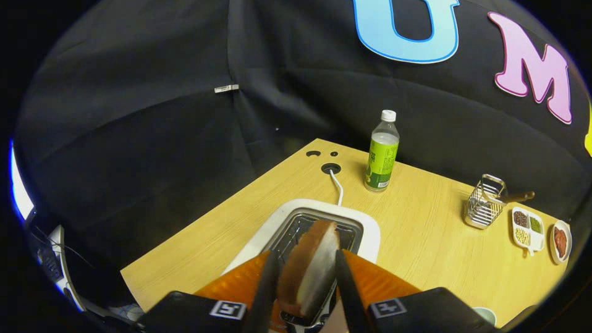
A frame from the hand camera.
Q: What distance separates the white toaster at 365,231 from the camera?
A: 175 mm.
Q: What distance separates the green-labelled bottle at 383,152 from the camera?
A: 400 mm.
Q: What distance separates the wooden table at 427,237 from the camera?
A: 316 mm.
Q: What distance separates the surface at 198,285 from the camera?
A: 275 mm.
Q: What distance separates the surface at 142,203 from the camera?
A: 578 mm.
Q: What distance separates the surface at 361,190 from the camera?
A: 471 mm.
